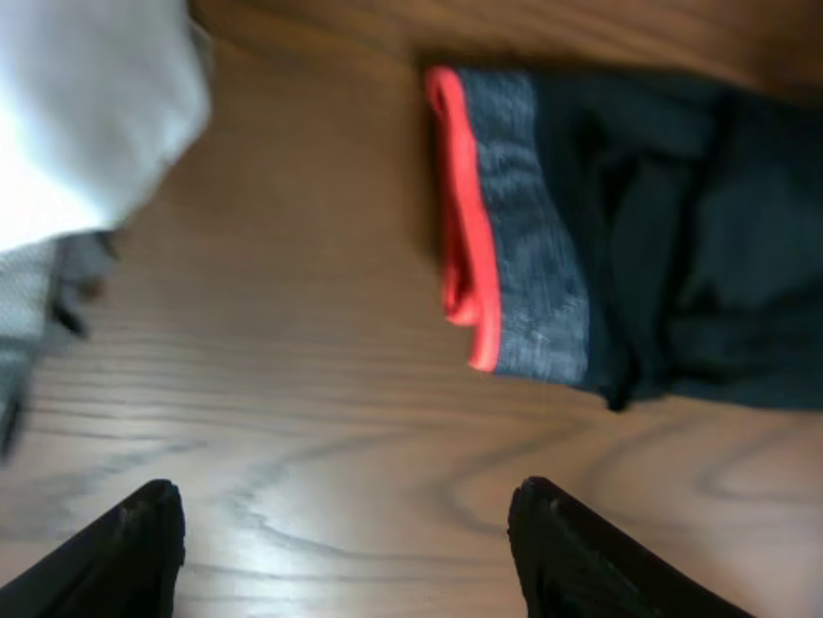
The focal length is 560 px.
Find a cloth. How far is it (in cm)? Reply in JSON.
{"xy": [671, 217], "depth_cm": 28.5}
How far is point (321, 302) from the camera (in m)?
0.280
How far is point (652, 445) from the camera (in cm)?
35.2
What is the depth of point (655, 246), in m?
0.283
